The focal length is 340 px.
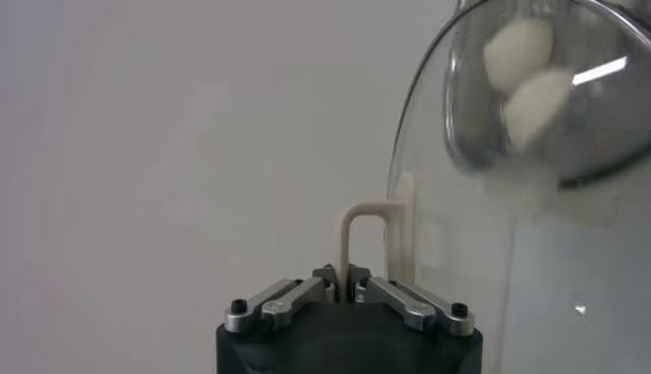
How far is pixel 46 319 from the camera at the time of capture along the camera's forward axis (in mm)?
596

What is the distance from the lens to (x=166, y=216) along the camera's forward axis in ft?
1.969

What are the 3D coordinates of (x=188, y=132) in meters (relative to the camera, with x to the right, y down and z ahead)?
(-0.254, -0.102, 0.612)

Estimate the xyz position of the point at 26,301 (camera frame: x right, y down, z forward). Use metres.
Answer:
(-0.543, 0.204, 0.600)

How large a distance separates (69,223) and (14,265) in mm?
124

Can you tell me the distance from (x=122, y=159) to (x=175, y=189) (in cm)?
11.8

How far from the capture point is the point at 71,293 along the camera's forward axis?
0.597 meters

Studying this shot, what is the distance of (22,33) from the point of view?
25.29 inches

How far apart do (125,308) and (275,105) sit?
0.451 metres

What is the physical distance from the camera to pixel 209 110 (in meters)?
0.612

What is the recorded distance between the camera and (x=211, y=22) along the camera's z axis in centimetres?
62.3

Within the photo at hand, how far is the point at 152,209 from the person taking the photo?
1.976 feet

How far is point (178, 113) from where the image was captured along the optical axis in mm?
615

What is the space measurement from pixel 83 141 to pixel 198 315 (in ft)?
1.269

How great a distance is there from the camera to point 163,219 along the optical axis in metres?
0.600

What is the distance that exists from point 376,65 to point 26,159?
0.672 metres

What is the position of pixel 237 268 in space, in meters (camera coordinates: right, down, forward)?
(-0.157, 0.141, 0.585)

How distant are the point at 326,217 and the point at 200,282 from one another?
0.812ft
